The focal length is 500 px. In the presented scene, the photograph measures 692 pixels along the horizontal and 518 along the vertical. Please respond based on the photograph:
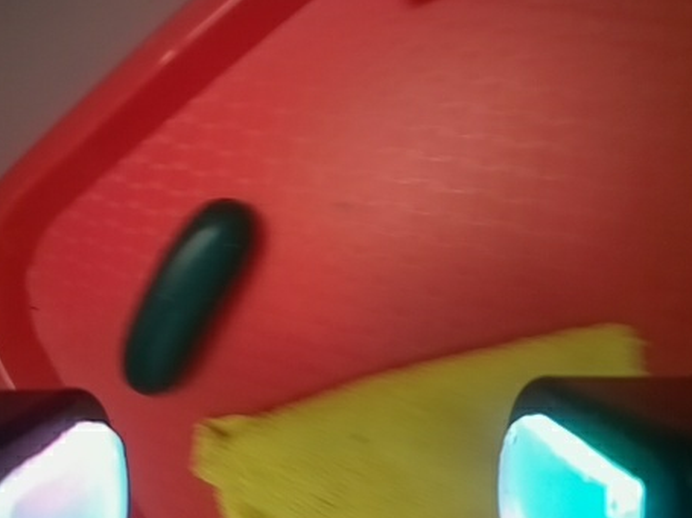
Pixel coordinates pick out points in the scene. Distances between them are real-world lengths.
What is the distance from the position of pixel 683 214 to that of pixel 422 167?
3.15 inches

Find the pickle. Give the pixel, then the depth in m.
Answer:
[189,292], 0.170 m

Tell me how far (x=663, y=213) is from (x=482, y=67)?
7.1cm

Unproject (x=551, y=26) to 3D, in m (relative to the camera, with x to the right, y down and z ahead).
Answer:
(0.064, -0.072, 0.157)

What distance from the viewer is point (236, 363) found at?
0.599ft

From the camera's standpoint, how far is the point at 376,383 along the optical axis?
0.560 feet

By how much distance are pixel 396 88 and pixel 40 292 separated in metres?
0.163

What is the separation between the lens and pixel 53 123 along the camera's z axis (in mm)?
186

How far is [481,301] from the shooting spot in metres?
0.166

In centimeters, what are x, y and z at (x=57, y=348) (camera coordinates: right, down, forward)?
(-12.0, 3.8, 19.7)

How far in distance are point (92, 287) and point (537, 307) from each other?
0.539ft

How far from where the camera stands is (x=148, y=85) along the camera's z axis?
17.6cm

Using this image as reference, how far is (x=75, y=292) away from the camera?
0.193 meters

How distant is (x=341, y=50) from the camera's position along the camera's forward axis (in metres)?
0.167

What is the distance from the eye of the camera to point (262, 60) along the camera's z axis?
0.172 m
